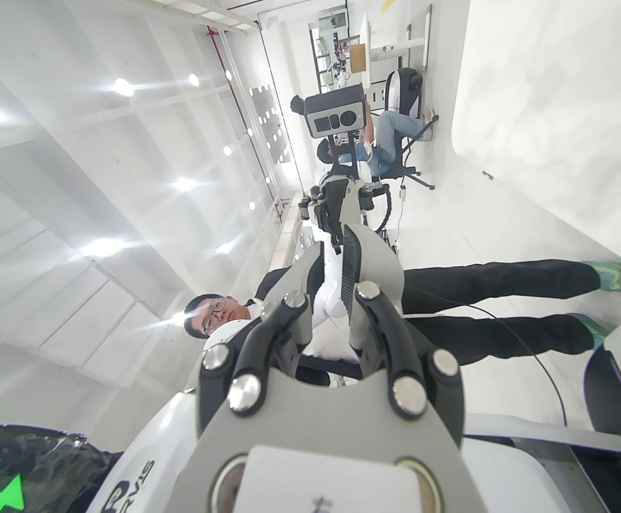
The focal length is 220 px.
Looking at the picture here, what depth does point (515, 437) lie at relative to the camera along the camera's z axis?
1.069 ft

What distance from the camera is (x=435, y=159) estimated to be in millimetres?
2297

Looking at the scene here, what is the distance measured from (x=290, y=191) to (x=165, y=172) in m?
3.55

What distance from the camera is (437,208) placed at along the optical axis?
7.797 ft

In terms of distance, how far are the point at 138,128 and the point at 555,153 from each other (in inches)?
222.07

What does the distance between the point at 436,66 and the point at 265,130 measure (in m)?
5.66

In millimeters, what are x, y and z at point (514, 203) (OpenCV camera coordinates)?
(1099, -215, 1284)

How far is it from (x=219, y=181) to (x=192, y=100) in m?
1.76

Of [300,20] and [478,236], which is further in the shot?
[300,20]

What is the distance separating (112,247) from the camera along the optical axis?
3720 mm

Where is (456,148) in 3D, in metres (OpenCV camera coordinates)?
(0.259, -0.185, 0.437)

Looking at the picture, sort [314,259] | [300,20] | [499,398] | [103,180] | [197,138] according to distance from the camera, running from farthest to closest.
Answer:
[300,20] > [197,138] > [103,180] > [499,398] > [314,259]

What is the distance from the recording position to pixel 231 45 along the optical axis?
579.1 cm

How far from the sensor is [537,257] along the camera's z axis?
1.16m

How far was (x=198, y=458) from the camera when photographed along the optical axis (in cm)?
4.7

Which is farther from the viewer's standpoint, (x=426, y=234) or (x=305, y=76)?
(x=305, y=76)

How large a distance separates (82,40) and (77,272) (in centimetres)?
367.0

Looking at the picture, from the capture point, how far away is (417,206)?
3.03m

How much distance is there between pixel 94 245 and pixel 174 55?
4.16 m

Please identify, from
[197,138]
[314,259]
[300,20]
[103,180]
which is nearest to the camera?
[314,259]

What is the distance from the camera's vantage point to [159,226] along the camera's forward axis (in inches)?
161.20

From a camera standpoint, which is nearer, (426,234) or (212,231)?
(426,234)

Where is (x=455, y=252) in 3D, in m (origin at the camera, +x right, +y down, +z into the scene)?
(1.210, 0.123, 2.057)
